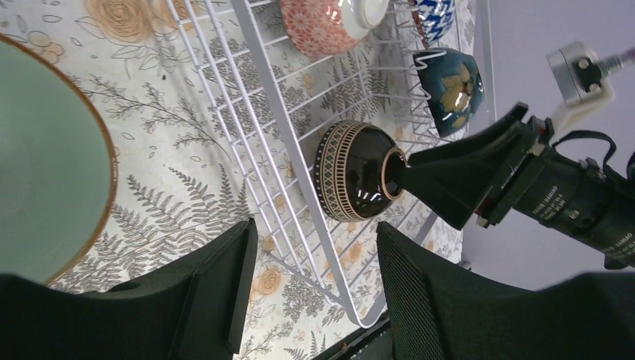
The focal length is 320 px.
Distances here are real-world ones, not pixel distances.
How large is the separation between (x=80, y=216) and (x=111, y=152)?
0.034m

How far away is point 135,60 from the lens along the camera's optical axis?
0.718 feet

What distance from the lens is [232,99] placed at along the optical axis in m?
0.278

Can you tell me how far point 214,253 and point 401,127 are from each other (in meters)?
0.452

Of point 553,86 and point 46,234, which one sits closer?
point 46,234

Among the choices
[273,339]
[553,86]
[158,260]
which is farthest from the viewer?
[553,86]

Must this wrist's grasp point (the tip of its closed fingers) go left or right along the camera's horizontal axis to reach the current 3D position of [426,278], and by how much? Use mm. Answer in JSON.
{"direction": "right", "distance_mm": 29}

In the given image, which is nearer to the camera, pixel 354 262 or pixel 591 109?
pixel 591 109

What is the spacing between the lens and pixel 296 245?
351 millimetres

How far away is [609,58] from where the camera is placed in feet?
0.713

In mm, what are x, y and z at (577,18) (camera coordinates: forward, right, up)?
(658, 534, 340)

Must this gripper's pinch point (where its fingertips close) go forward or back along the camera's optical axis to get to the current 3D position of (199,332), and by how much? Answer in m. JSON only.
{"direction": "back", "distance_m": 0.070}

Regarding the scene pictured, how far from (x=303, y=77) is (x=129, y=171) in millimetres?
195

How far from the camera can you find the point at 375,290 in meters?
0.484

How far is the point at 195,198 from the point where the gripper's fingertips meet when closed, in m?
0.147

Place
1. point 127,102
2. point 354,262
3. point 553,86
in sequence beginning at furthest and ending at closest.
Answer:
point 553,86, point 354,262, point 127,102

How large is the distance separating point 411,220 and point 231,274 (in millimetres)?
490

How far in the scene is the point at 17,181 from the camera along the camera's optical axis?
177 mm

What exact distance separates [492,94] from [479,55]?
0.377m

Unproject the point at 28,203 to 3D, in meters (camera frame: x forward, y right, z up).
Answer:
(0.161, -0.146, -0.010)

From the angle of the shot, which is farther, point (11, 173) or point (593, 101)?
point (593, 101)

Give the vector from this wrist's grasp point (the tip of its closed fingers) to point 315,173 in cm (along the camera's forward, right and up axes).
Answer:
(17.5, -0.1, 2.9)

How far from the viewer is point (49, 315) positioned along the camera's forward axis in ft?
0.130

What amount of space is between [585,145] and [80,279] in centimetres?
86.1

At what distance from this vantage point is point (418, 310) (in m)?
0.085

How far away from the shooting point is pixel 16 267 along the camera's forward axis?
0.140 meters

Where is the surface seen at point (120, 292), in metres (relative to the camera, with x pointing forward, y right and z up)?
(0.064, -0.040, -0.022)
